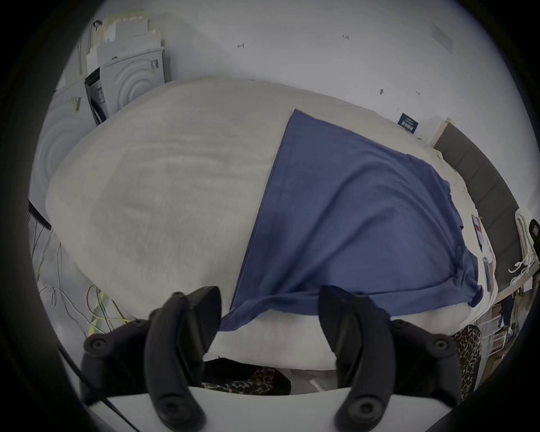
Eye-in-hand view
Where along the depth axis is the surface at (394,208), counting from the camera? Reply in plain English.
The distance from the camera to the surface at (394,208) is 23.9 cm.
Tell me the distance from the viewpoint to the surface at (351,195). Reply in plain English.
From the viewpoint of this photo, the surface at (351,195) is 24.1 cm away.
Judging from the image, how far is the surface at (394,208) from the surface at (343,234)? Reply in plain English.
The real-world distance between the surface at (394,208) and the surface at (343,234) is approximately 14.7 cm.
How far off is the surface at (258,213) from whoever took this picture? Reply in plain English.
Seen from the camera, the surface at (258,213) lies at a depth of 19.9 cm.
